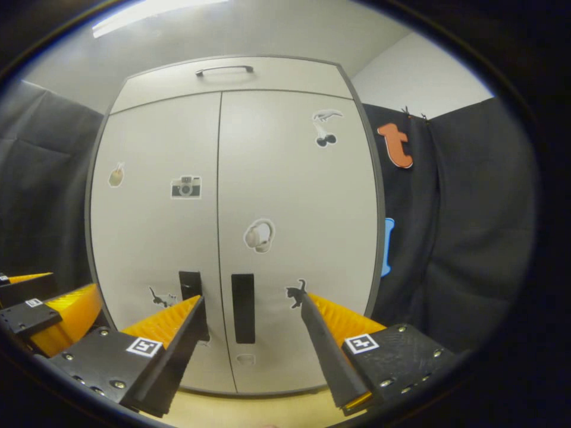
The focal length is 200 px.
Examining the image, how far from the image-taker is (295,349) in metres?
0.261

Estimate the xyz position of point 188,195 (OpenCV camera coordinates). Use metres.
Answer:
(-0.136, -0.031, 0.243)

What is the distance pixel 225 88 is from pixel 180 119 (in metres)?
0.106

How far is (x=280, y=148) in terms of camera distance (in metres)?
0.270

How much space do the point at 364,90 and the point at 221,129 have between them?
53.10 inches

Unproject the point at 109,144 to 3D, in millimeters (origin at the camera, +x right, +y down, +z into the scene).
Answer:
(-315, -156, 217)

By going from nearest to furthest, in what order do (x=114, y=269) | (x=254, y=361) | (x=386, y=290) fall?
(x=114, y=269)
(x=254, y=361)
(x=386, y=290)

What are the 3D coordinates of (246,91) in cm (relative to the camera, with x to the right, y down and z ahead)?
(-5.7, -25.0, 27.1)

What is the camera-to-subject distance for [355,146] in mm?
291

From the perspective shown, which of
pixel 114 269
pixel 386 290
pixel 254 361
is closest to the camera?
pixel 114 269

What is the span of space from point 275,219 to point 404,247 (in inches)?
30.32

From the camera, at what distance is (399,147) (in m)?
0.768

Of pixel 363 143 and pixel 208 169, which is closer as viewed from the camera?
pixel 208 169

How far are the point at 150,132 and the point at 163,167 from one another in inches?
3.46

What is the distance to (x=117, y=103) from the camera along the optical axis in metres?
0.221

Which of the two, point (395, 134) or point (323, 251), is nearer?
point (323, 251)

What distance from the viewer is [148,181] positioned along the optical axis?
232 mm

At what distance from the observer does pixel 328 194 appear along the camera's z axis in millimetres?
276

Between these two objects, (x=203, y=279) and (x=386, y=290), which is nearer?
(x=203, y=279)

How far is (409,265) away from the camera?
74.6 cm

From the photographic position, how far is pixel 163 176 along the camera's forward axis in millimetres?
237

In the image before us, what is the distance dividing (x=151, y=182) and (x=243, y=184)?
0.144 metres

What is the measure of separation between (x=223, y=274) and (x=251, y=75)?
0.408 meters
